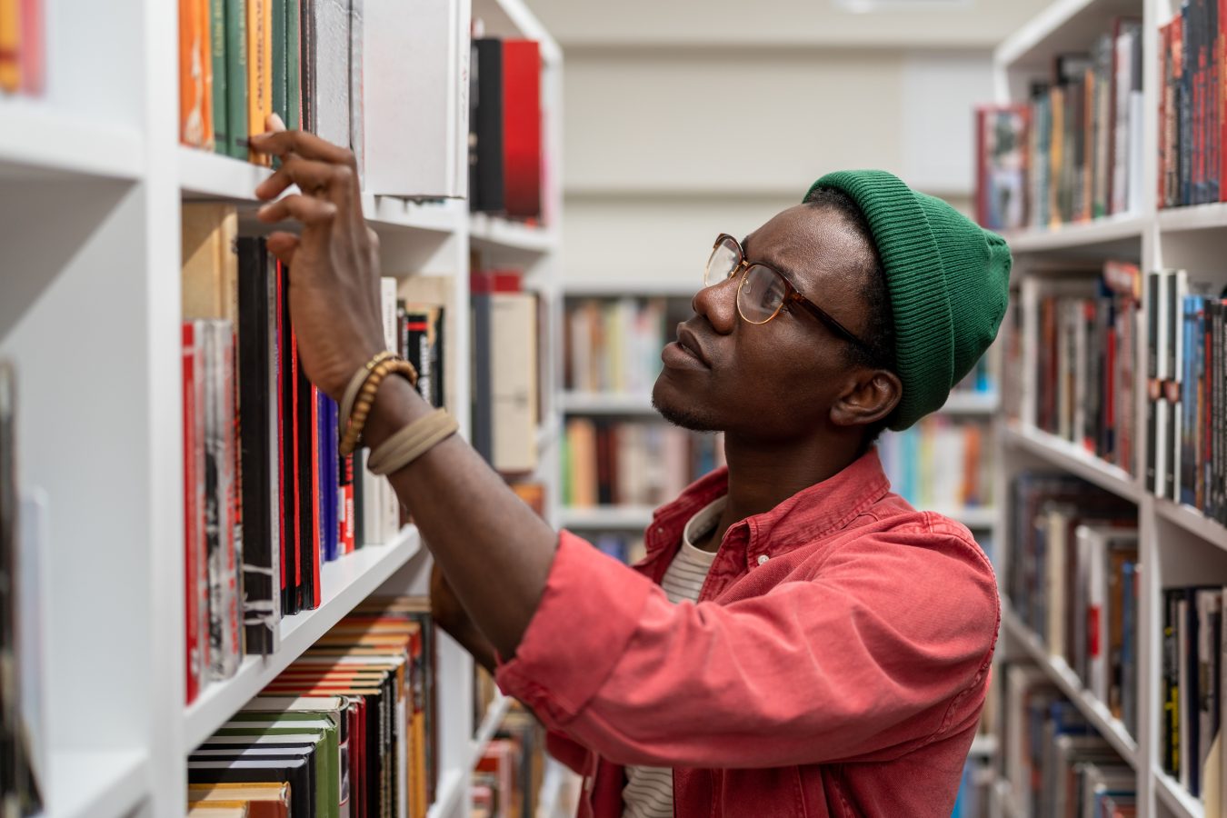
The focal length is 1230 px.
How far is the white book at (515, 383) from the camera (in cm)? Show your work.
Endpoints: (515, 292), (515, 473)
True span ≈ 31.5 cm
Apparent span = 473 − 292 = 181 px
Depth = focal length × true span ÷ apparent span = 1230 × 31.5 ÷ 181 = 214.1 cm
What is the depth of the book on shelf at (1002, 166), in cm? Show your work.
Endpoints: (1001, 105), (1001, 230)
True span ≈ 27.8 cm
Apparent span = 230 − 105 = 125 px
Depth = focal length × true span ÷ apparent span = 1230 × 27.8 ÷ 125 = 273.6 cm
